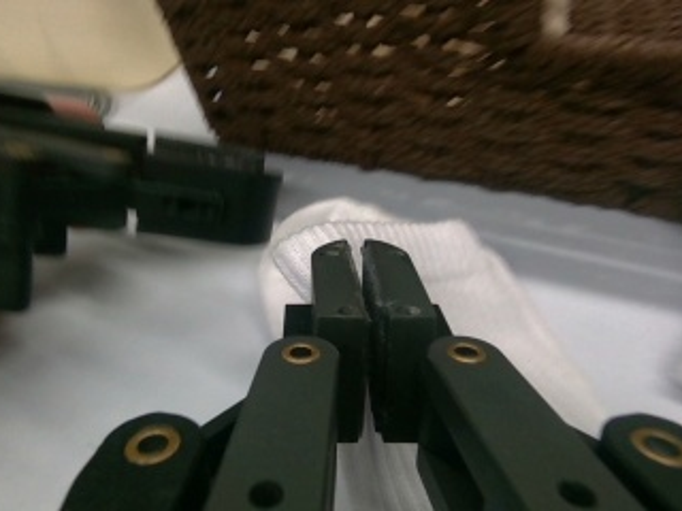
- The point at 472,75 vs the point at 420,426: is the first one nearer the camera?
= no
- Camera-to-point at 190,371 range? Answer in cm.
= 15.2
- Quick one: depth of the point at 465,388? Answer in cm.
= 6.4
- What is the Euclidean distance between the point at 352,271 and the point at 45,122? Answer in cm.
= 10.9
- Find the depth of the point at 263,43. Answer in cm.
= 18.3
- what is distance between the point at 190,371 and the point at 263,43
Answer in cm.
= 12.9
